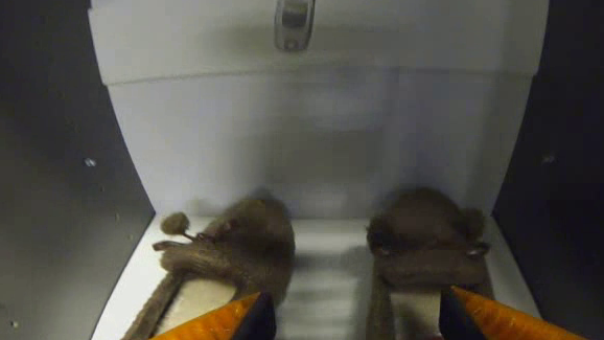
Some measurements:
From the camera's point of view, is pixel 392,136 more than 0.63 m away?
a) Yes b) No
Answer: b
How far back from the lens is pixel 169,166?
a) 0.138 m b) 0.031 m c) 0.065 m d) 0.295 m
Answer: d
Can you tell how far pixel 524,253 is from the camera?
a) 0.231 m b) 0.400 m
Answer: a
So which is further, pixel 444,152 or pixel 346,36?
a) pixel 346,36 b) pixel 444,152
Answer: b
Say the depth of pixel 108,291.
a) 0.463 m b) 0.240 m
Answer: b
How far from pixel 524,253 is pixel 392,136?
a) 0.158 m b) 0.896 m c) 0.282 m d) 0.503 m
Answer: a
From the camera, how far is pixel 508,116?
a) 0.939 m b) 0.464 m c) 0.230 m d) 0.113 m
Answer: c
I need the actual distance from pixel 169,166 to pixel 346,36, not the on-screen one.
a) 0.919 m b) 0.197 m c) 0.425 m d) 0.091 m
Answer: b
